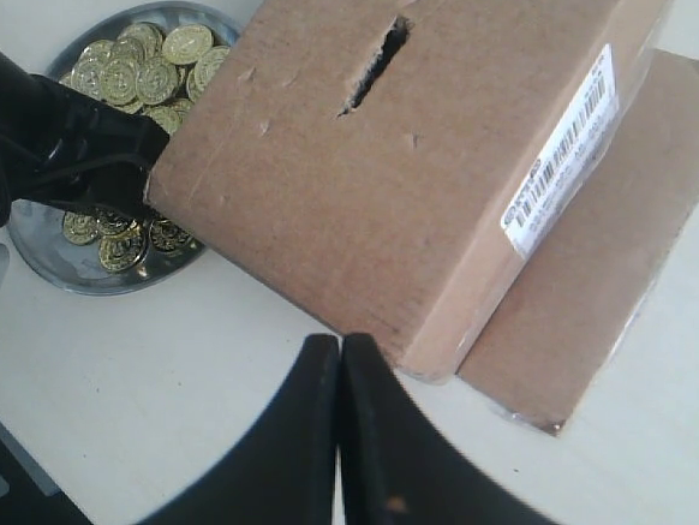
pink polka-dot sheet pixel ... Can't see any pink polka-dot sheet
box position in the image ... 435,189
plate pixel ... 39,250
